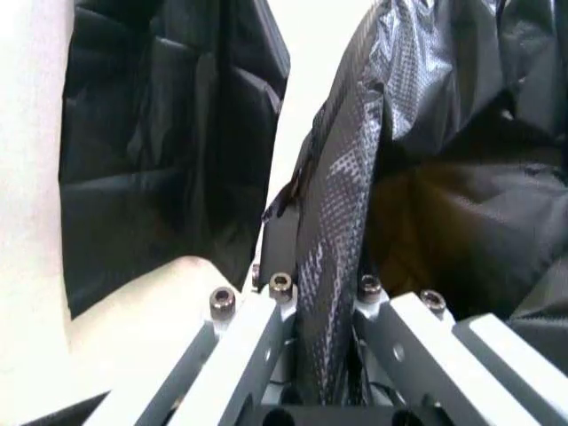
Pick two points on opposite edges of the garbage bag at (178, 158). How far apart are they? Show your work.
Actual size ≈ 21.9 cm
Edges: (60, 158), (271, 158)
Size in pixels = 271 − 60 = 211 px
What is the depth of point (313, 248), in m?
0.094
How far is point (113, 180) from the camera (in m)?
0.317
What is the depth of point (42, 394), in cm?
37.7
